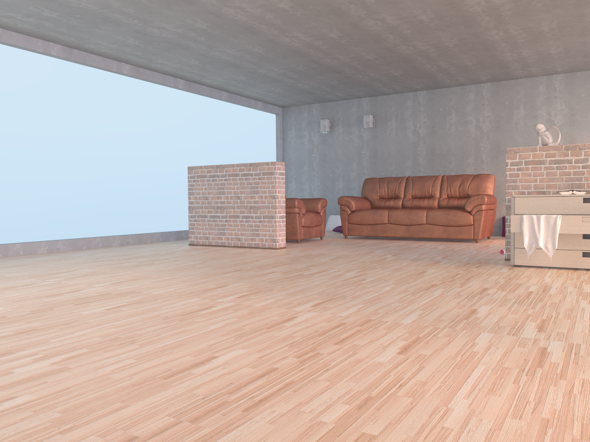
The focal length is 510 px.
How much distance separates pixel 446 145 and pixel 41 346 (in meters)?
7.71

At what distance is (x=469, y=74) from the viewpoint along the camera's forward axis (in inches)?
303

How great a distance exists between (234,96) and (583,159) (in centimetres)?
601

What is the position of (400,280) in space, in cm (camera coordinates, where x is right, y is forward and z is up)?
(76, 367, -43)

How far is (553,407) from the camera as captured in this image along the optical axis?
1.41m

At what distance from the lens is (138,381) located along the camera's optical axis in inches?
64.9

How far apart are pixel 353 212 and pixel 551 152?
348 centimetres

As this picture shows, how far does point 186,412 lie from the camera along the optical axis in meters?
1.40

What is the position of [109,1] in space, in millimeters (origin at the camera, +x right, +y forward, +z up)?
(-1738, 4793, 2062)

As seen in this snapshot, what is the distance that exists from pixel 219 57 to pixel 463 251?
12.8ft

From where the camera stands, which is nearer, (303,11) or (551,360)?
(551,360)

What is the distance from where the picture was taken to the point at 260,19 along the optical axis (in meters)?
5.31

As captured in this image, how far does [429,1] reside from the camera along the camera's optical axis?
16.0 ft

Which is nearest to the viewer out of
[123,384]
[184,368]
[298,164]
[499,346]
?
[123,384]

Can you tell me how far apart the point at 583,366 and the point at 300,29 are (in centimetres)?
475

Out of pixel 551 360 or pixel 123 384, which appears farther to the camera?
pixel 551 360

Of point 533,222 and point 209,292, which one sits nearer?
point 209,292

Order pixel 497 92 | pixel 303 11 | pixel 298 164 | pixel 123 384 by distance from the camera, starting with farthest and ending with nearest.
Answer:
pixel 298 164, pixel 497 92, pixel 303 11, pixel 123 384

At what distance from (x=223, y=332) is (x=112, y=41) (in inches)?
192

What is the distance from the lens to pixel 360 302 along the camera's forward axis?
290 centimetres

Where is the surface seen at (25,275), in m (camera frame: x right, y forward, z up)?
(-2.18, 4.12, -0.44)

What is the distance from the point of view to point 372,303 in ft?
9.43

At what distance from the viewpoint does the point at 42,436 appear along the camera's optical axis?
4.14 feet
